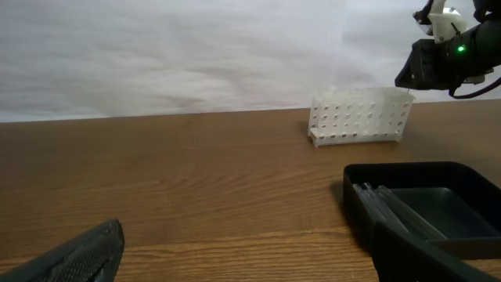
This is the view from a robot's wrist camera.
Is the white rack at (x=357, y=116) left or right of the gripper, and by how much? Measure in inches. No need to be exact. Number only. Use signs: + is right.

7

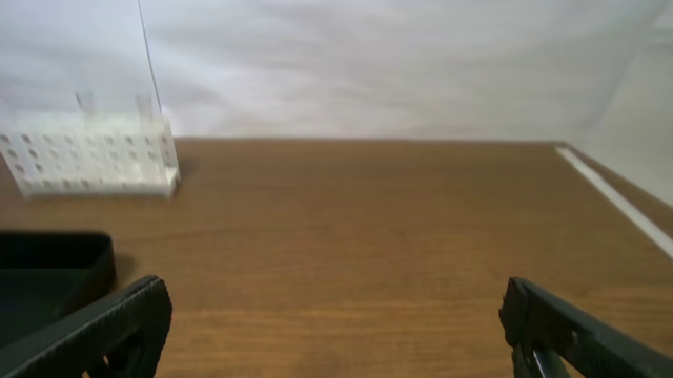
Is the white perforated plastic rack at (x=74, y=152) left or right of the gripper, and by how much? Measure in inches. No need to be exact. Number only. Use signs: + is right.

-13

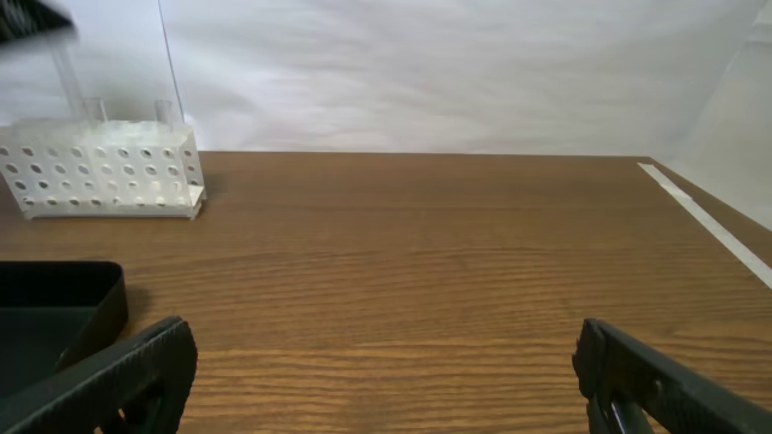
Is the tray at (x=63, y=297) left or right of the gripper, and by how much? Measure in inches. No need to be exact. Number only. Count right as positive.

-11

